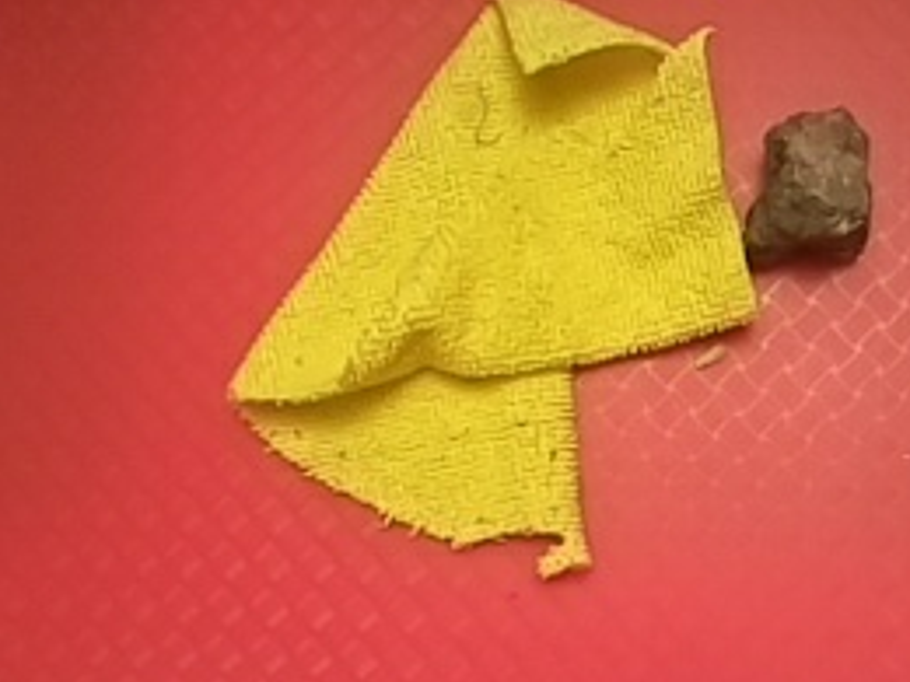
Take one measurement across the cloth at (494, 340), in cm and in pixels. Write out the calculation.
Real span ≈ 14.5 cm
Opposite edges: (380, 515), (698, 33)
Apparent span = sqrt((698 - 380)^2 + (515 - 33)^2) = 577 px
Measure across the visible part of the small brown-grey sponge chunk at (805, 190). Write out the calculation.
Real span ≈ 2.7 cm
Opposite edges: (757, 190), (869, 190)
Apparent span = 869 - 757 = 112 px
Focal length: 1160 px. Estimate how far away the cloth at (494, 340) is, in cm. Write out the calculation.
Depth = focal length * real span / apparent span = 1160 * 14.5 / 577 = 29.2 cm
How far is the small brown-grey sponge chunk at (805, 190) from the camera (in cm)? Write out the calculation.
Depth = focal length * real span / apparent span = 1160 * 2.7 / 112 = 28.0 cm
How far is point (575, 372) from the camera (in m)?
0.30
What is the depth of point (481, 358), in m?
0.29
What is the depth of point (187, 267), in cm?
30.6
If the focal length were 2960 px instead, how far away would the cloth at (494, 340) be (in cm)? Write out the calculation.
Depth = focal length * real span / apparent span = 2960 * 14.5 / 577 = 74.4 cm
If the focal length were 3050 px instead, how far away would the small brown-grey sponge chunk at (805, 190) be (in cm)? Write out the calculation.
Depth = focal length * real span / apparent span = 3050 * 2.7 / 112 = 73.5 cm
